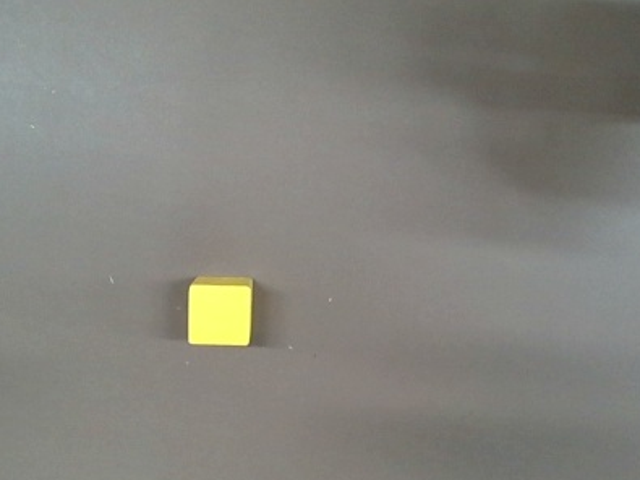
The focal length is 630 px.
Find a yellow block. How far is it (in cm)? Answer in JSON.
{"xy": [217, 300], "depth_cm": 50.4}
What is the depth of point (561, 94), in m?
0.53
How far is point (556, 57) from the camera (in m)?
0.53
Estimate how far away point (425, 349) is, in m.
0.57
